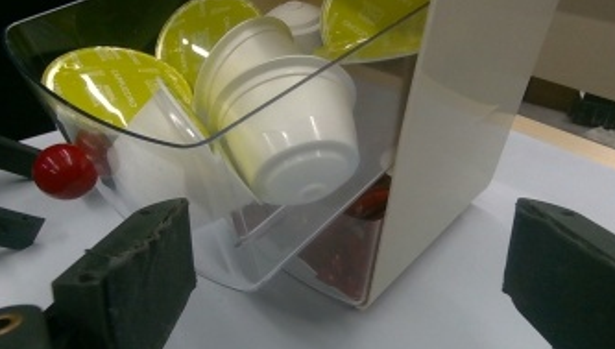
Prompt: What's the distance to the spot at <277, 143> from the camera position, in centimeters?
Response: 11.7 centimetres

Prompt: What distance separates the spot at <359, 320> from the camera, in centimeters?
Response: 21.9 centimetres

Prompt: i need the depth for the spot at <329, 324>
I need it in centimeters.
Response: 21.7 centimetres

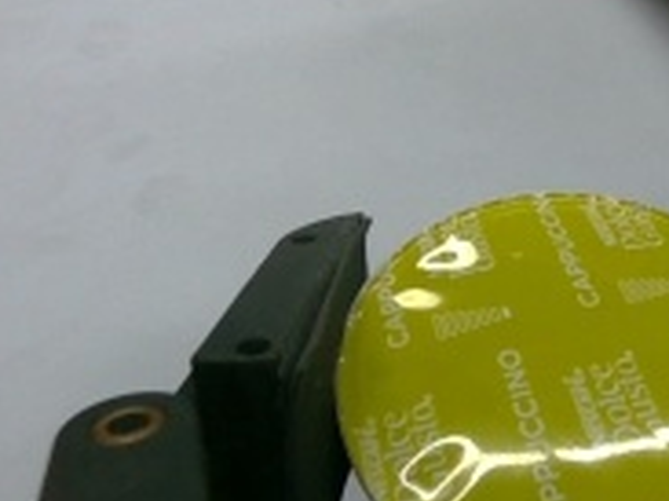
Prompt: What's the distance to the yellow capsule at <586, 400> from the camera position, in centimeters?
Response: 6.8 centimetres

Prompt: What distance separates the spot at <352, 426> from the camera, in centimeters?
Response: 7.3 centimetres

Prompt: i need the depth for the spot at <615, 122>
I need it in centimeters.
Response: 18.7 centimetres

